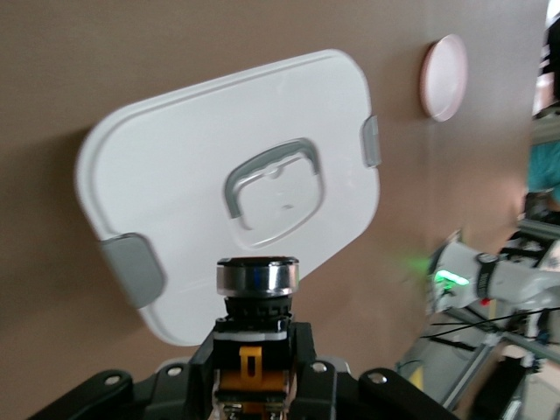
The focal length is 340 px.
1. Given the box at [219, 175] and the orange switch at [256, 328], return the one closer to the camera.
the orange switch
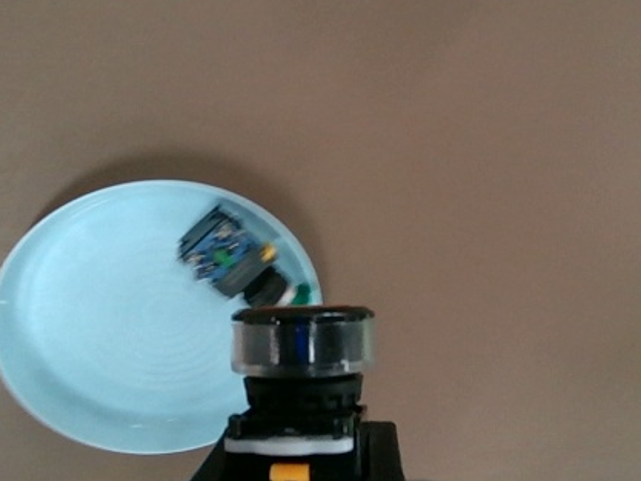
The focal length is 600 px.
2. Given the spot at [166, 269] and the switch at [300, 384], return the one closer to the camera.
the switch at [300, 384]
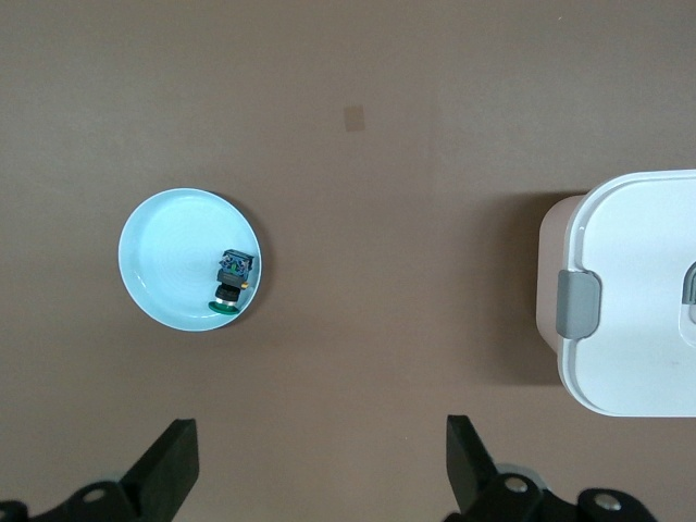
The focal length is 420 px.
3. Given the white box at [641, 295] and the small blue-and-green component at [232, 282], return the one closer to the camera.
the white box
